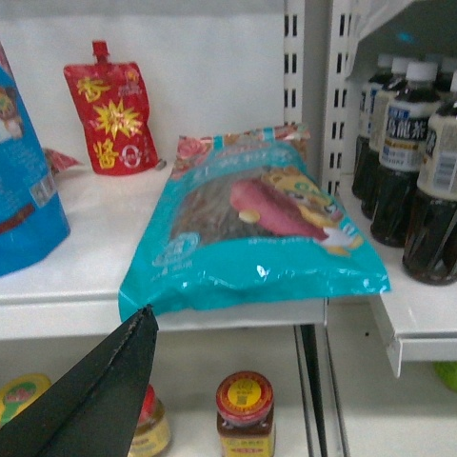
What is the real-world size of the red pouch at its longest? 0.175 metres
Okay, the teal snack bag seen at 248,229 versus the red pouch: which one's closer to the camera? the teal snack bag
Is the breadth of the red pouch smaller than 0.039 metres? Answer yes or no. no
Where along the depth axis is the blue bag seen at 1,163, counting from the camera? 0.328 metres
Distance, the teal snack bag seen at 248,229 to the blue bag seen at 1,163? 0.222 metres
